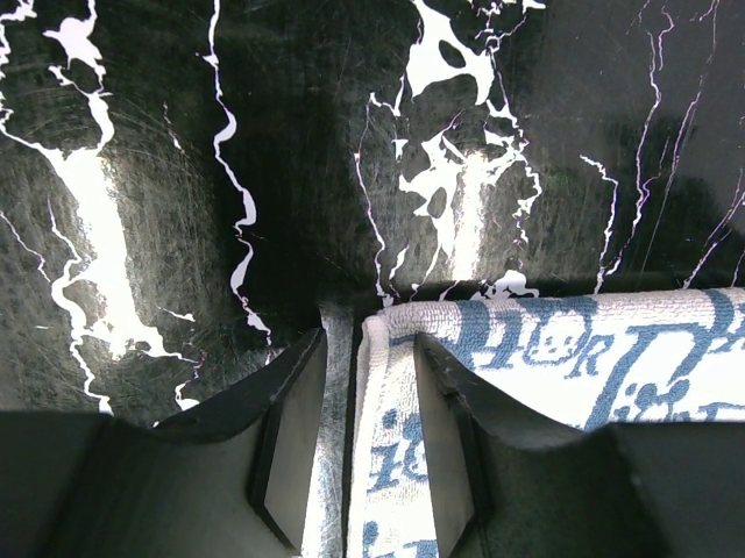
1. Should the TCP slide left or right to align with the towel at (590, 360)?
Measured against the claw, the towel lies right.
2. how far do the fingers have to go forward to get to the towel
[inches]
The approach-axis offset between the TCP and the towel is 0.4 inches.
